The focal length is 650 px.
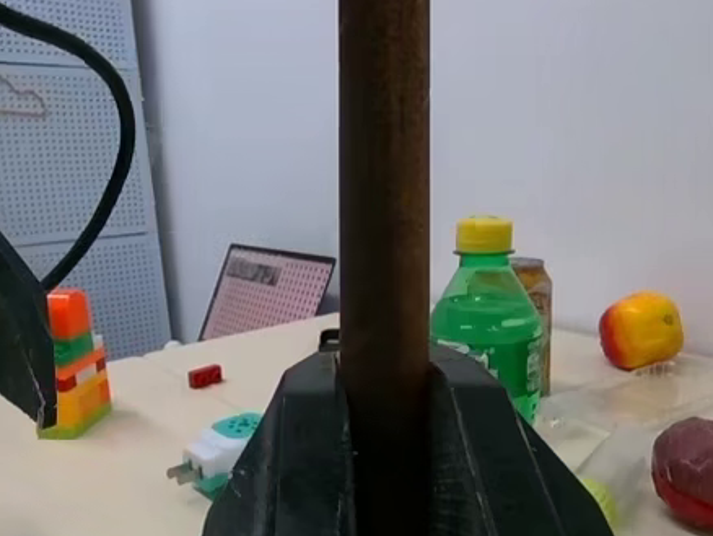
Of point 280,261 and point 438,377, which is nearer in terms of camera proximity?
point 438,377

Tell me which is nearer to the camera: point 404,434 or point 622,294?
point 404,434

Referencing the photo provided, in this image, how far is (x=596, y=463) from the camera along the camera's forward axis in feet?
1.299

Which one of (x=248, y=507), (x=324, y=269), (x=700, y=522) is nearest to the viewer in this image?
(x=248, y=507)

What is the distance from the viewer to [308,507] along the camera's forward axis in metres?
0.060

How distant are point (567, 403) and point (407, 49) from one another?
47.8 centimetres

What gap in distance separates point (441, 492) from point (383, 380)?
0.015m

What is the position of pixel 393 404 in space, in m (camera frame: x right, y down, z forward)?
(0.005, 0.017, 0.081)

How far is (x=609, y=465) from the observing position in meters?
0.395

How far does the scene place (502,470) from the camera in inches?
2.57

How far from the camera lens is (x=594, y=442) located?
427 millimetres

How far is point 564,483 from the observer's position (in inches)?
2.59

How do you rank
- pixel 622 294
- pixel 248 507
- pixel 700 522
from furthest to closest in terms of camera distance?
pixel 622 294, pixel 700 522, pixel 248 507

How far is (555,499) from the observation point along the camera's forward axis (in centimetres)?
6.4

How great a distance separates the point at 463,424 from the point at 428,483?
0.046ft

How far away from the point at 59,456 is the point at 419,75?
463 mm

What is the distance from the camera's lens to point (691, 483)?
1.086ft

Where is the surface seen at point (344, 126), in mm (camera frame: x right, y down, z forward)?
(-2, -17, 81)

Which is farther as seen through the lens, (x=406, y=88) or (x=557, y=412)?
(x=557, y=412)

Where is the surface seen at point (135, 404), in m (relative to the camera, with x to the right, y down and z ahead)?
(-0.196, 0.121, 0.552)

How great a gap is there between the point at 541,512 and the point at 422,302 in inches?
1.14

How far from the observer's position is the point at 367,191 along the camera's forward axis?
0.079m
